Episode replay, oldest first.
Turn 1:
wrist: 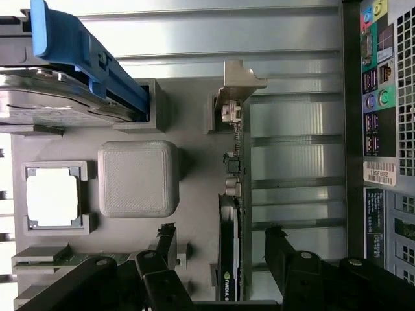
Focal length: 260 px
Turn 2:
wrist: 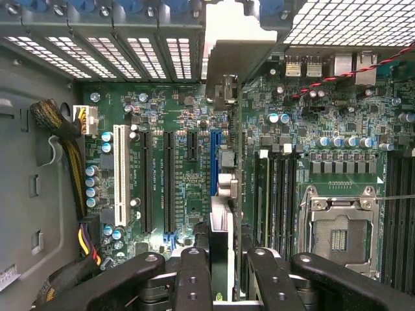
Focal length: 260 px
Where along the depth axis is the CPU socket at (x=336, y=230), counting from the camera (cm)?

23.5

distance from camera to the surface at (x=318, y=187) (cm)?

23.4

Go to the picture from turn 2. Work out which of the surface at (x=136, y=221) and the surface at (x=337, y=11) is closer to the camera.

surface at (x=337, y=11)

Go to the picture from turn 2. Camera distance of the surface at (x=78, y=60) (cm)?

16.1

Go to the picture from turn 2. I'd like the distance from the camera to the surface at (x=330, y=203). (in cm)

23.3

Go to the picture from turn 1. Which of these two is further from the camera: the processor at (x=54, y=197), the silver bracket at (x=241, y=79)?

processor

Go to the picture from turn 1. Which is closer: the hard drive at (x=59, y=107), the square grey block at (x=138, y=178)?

square grey block

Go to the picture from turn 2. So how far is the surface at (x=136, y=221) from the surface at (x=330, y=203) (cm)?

17.7

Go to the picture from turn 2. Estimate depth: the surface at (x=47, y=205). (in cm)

18.3

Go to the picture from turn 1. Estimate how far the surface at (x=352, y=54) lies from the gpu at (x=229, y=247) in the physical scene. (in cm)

19.3

